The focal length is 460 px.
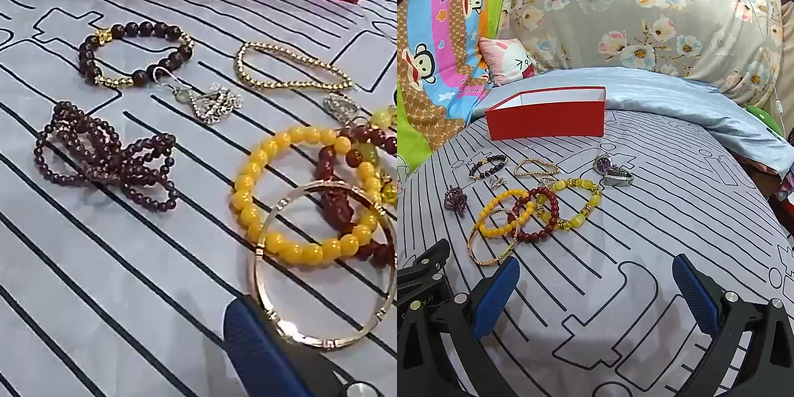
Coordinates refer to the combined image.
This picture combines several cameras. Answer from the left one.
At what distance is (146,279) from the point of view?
5.77 inches

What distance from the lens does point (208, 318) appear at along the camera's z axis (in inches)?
5.55

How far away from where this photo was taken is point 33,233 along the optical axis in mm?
151

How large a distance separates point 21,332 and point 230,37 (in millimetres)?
195

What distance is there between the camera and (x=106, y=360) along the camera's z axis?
12.6 cm

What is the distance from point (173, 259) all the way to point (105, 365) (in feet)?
0.143

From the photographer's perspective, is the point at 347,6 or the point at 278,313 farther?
the point at 347,6

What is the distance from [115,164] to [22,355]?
77 mm

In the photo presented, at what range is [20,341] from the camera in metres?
0.125

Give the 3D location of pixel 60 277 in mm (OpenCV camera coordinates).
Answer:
(-44, 26, 141)

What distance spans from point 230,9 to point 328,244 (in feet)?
0.586

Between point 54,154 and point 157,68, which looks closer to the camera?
point 54,154

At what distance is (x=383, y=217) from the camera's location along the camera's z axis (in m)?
0.164

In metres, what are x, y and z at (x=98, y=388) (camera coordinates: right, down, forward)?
(-0.026, 0.055, 0.121)

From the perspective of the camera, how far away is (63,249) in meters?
0.149

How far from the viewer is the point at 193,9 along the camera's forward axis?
26.9cm

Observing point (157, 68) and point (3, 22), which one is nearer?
point (157, 68)
